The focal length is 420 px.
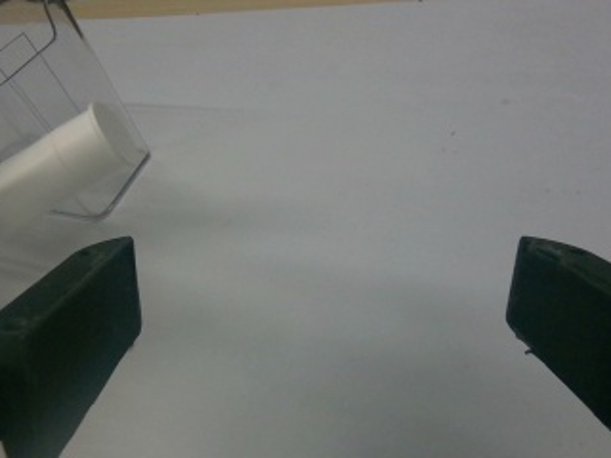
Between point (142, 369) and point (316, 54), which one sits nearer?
point (142, 369)

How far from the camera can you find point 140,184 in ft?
0.804

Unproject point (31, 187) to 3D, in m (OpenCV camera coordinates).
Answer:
(-0.097, -0.015, 0.141)

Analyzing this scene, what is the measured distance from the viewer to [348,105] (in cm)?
25.9

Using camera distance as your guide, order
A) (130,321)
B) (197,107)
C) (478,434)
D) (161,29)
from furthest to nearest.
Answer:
(161,29) > (197,107) > (478,434) > (130,321)

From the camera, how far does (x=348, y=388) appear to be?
0.155 metres

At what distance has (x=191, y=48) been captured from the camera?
13.52 inches

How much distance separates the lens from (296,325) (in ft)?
0.569

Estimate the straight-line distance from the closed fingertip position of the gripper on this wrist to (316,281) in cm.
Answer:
7.4

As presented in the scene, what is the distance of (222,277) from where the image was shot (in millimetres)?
194

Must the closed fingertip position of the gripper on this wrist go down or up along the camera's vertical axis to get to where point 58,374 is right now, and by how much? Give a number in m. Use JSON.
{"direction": "down", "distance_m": 0.017}

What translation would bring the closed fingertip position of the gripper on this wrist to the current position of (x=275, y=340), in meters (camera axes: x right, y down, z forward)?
(-0.015, 0.040, 0.058)

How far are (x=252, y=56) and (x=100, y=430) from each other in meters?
0.268

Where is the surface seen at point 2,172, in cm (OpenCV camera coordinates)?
(-10.7, -2.0, 14.1)

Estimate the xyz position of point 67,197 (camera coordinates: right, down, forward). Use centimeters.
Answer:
(-8.8, -1.2, 14.8)

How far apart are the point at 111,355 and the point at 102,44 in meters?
0.393

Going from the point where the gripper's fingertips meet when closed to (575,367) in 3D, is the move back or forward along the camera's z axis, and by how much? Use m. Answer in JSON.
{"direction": "back", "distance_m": 0.034}

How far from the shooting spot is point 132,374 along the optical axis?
170 mm

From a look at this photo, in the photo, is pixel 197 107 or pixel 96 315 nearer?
pixel 96 315

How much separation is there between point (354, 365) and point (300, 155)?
12.4 centimetres

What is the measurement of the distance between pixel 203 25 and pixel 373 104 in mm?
204

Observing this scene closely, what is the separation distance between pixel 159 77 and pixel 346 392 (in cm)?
28.0

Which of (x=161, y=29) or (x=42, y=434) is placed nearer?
(x=42, y=434)

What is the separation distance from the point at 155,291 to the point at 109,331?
12.2 centimetres

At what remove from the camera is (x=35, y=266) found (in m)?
0.217

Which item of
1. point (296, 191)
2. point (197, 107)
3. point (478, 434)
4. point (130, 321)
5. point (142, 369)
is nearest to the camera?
point (130, 321)

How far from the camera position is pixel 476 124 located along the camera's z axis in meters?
0.230
